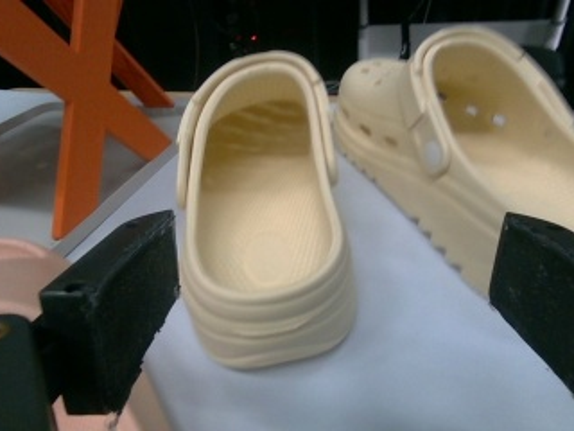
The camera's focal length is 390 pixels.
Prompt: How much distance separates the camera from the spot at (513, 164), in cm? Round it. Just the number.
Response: 25

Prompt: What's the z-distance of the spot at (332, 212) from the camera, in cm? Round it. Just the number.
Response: 19

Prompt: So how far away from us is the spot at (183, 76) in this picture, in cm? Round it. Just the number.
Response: 154

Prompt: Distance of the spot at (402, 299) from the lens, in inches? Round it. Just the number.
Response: 8

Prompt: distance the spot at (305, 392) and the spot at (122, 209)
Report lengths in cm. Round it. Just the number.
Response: 21

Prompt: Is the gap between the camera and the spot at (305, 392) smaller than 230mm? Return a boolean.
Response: True

